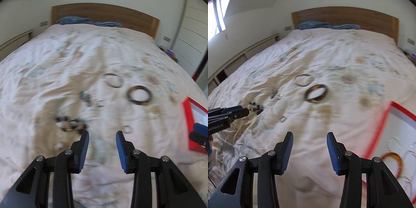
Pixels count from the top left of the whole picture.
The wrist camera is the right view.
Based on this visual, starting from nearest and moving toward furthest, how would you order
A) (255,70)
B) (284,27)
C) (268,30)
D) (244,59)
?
(255,70) → (244,59) → (268,30) → (284,27)

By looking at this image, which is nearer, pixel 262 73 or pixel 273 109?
pixel 273 109

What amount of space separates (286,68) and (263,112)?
0.22 m

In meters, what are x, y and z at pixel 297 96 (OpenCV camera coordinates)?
(-0.047, -0.025, 0.313)

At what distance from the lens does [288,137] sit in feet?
0.33

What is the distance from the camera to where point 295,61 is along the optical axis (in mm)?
432

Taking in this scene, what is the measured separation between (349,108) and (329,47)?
1.680ft

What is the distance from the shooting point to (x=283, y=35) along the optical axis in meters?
1.75

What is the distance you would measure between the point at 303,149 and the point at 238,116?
0.16 m

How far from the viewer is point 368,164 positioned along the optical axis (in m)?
0.06

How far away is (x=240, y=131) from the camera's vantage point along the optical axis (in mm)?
253

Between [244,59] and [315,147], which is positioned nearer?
[315,147]

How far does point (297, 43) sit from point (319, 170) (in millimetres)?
976

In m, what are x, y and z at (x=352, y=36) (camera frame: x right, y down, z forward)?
(0.443, -0.750, 0.825)

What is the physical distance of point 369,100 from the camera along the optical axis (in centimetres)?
24.7

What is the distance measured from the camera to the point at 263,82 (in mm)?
367

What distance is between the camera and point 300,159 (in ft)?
0.61
